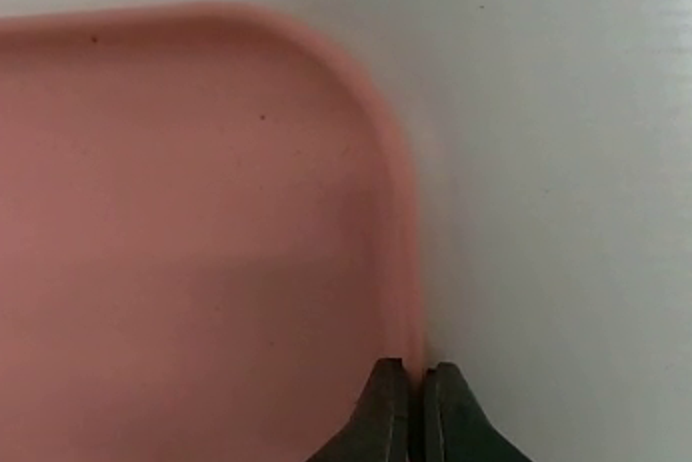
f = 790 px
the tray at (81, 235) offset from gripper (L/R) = 0.065m left
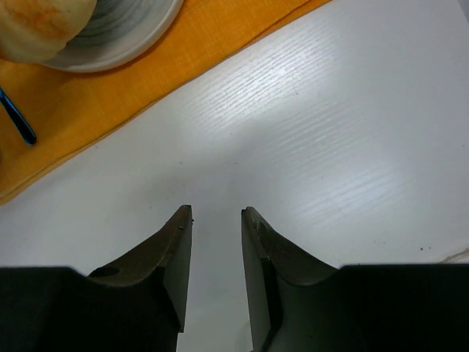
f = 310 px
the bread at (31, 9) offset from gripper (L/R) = 0.105m left
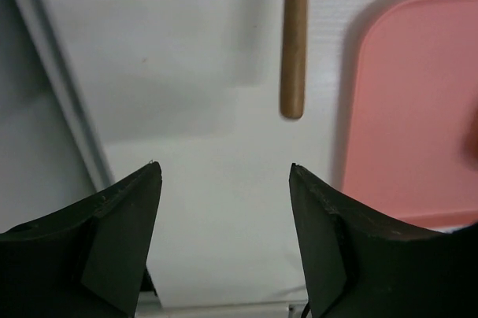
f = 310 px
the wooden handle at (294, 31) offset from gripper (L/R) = 0.036m right
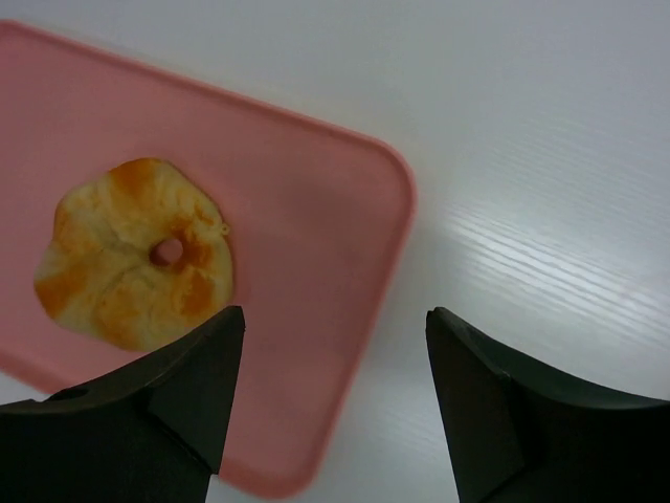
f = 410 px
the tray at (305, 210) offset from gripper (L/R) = 0.018m left
